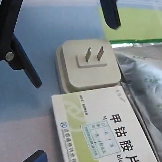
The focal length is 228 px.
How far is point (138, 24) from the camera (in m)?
0.281
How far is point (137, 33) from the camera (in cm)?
27.4
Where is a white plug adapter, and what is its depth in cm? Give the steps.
Position in the image: (88, 69)
Edges: (56, 68), (116, 59)
Size in the image = sqrt((116 - 56)^2 + (68 - 59)^2) = 61 px
Physical size ≈ 5.6 cm
Depth = focal length * physical size / size in the image = 228 * 5.6 / 61 = 20.9 cm
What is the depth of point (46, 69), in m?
0.217
